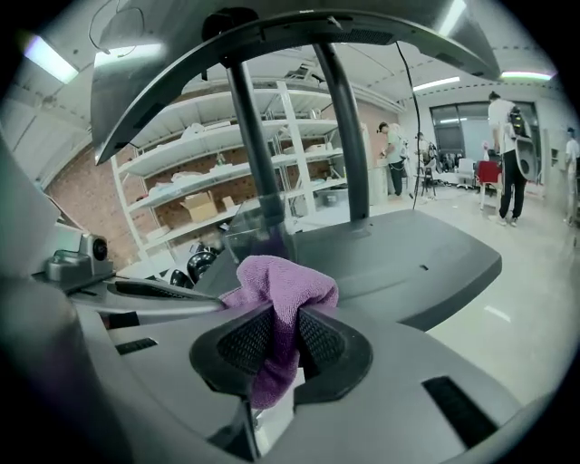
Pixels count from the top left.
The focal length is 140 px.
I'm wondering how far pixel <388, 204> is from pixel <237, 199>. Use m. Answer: 2.77 m
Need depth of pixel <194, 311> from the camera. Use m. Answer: 0.08 m
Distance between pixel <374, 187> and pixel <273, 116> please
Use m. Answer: 2.21 m
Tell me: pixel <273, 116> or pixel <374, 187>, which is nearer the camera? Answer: pixel <273, 116>
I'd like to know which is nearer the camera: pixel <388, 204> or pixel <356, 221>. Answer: pixel <356, 221>
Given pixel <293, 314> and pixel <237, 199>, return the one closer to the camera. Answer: pixel <293, 314>
